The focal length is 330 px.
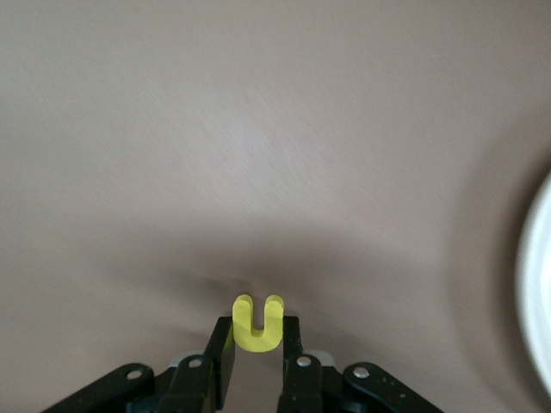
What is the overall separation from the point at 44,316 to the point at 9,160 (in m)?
0.084

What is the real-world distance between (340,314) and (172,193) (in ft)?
0.360

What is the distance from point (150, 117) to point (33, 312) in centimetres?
12.0

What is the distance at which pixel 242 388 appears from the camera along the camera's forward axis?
0.178 metres

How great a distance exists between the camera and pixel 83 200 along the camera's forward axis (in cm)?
17.4

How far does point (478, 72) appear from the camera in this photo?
17.6 cm

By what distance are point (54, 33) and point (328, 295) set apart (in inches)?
7.80

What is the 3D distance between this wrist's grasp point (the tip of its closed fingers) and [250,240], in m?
0.048

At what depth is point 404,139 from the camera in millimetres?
176

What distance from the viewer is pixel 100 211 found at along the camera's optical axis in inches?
6.85

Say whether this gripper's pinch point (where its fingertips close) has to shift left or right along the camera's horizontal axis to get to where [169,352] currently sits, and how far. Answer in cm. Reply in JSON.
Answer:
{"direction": "left", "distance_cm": 4.8}

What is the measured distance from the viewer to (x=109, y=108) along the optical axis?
17.3 cm

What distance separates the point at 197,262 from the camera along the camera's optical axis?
0.176 m

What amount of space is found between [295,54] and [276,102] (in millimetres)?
27

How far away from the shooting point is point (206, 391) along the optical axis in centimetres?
9.9

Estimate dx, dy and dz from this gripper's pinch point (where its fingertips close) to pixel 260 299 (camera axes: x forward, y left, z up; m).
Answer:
(0.013, -0.001, 0.015)

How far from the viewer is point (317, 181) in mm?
176

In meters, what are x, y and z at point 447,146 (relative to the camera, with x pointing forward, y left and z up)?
(0.177, -0.090, 0.034)

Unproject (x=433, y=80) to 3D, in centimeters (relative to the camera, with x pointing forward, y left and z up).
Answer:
(17.6, -8.3, 6.9)

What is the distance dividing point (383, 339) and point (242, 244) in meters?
0.091

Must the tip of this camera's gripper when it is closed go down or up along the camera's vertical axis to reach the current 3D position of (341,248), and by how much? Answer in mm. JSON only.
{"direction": "up", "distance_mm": 42}

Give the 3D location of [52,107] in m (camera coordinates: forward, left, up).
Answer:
(0.172, 0.117, 0.053)
